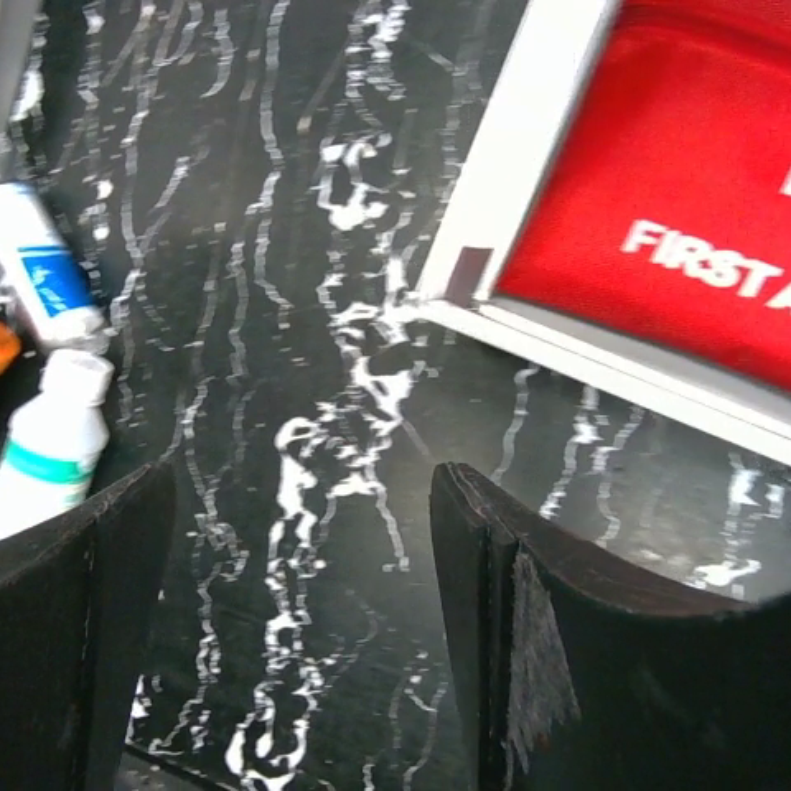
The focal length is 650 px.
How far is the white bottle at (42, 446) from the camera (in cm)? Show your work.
Physical size ≈ 4.4 cm
Endpoints: (8, 435), (96, 464)
Size in the image = √((96 - 8)² + (464 - 435)²) = 93 px
Depth = focal length × physical size / size in the image = 650 × 4.4 / 93 = 30.8 cm
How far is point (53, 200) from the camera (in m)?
0.345
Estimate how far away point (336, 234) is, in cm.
30.4
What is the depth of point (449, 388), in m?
0.297
